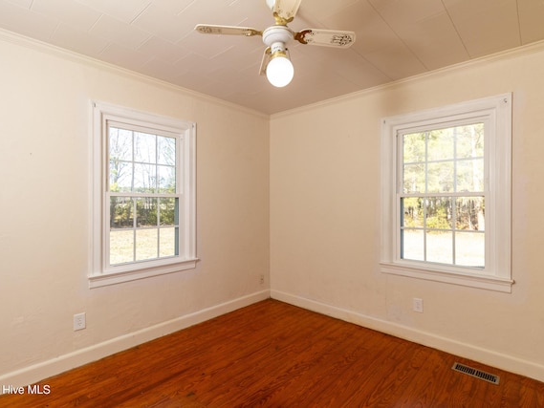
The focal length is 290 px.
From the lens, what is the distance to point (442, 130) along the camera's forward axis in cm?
281

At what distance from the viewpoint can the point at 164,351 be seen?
2.66m

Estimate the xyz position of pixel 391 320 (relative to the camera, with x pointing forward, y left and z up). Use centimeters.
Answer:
(301, -124, -121)

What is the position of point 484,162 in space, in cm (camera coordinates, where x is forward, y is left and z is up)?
(255, -186, 36)

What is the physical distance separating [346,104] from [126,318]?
3213 millimetres

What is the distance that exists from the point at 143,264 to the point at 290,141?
7.71ft

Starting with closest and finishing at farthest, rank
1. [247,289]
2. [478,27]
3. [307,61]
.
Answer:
[478,27]
[307,61]
[247,289]

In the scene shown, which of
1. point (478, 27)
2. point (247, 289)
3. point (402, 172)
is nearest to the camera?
point (478, 27)

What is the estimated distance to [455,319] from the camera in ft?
8.65

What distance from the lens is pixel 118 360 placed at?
249cm

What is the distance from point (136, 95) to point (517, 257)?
3.64m

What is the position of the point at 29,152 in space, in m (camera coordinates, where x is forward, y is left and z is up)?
(2.22, 1.87, 0.40)

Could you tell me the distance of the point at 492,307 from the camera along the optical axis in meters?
2.46

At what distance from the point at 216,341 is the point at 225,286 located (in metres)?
0.81

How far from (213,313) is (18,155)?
7.88 ft

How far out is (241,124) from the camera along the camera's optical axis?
378cm

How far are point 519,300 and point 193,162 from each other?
326 cm

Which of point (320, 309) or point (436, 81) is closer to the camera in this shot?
point (436, 81)

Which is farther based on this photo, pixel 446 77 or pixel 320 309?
pixel 320 309

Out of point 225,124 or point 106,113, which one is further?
point 225,124

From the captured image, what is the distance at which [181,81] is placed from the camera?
9.72 feet

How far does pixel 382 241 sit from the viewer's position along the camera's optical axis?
3.07 meters

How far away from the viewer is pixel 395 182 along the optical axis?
3.06 metres
